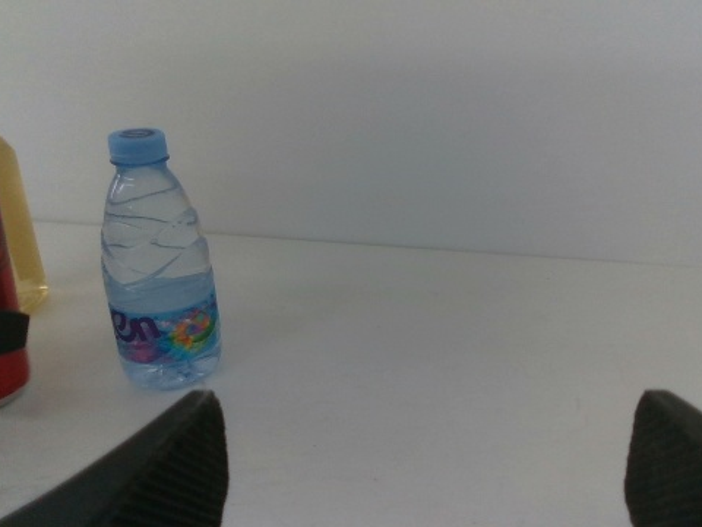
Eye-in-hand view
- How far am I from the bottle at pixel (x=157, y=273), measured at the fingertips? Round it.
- 0.32 meters
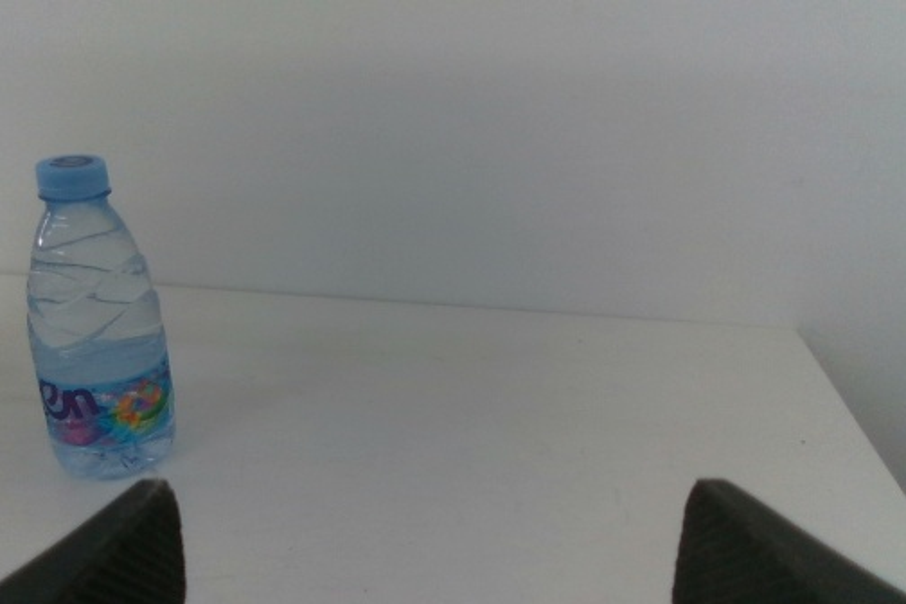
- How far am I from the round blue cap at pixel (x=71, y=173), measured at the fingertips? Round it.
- 0.32 meters
